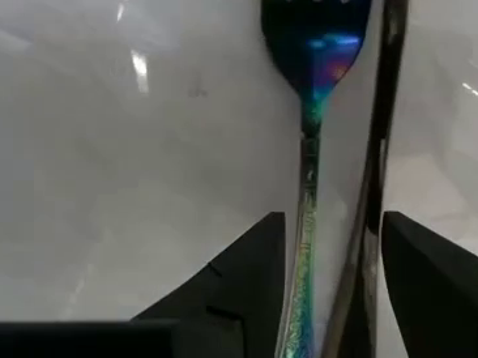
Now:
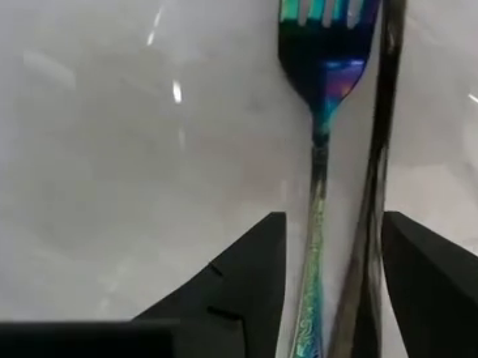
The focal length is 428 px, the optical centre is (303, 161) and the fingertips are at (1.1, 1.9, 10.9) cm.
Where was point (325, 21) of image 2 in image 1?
out of view
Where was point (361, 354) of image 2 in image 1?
[350, 356]
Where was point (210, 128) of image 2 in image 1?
[184, 118]
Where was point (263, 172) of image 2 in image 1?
[244, 168]
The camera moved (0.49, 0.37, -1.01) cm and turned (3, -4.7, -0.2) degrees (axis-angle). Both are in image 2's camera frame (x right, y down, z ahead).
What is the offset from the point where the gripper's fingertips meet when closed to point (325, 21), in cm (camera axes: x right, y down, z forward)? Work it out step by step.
In image 1: out of view, so can't triangulate
Depth ~ 10.3 cm
Right of the camera = (x - centre x) * depth / focal length = (325 - 303) * 10.3 / 428 = 0.5 cm
Down from the camera = (y - centre y) * depth / focal length = (21 - 161) * 10.3 / 428 = -3.4 cm
From the fingertips = (right, down, depth) - fingertips = (0.5, -3.4, 10.3) - (1.1, 1.9, 10.9) = (-0.6, -5.3, -0.6) cm
If I closed now, would that point be between the fingertips? no
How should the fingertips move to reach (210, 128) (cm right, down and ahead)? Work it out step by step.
In image 1: (184, 118)
Lens distortion: small
With the camera's turn undone = (184, 118) rotated by (-3, 4.7, 0.2) degrees = (222, 141)
Shift in y = 141 - 128 = 13 px
Pixels from centre = 141 - 161 = -20 px
Depth = (focal length * move down - pixels from centre * move ahead) / shift = (428 * 0.37 - (-20) * (-1.01)) / 13 = (158.36 - 20.2) / 13 = 138.16 / 13 = 10.6 cm
Right of the camera = (x - centre x) * depth / focal length = (210 - 303) * 10.6 / 428 = -2.3 cm
Down from the camera = (y - centre y) * depth / focal length = (128 - 161) * 10.6 / 428 = -0.8 cm
From the fingertips = (right, down, depth) - fingertips = (-2.3, -0.8, 10.6) - (1.1, 1.9, 10.9) = (-3.4, -2.7, -0.3) cm
If I closed now, would that point be between the fingertips? no
